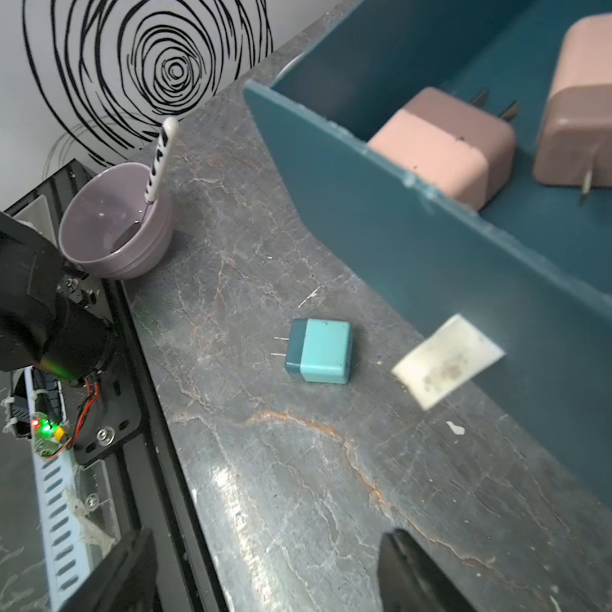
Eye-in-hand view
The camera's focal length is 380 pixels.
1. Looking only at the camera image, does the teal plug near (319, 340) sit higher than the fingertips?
yes
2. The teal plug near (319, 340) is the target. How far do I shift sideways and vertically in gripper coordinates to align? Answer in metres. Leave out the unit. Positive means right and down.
(0.037, 0.041)
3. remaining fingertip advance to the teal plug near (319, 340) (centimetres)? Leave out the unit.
18.4
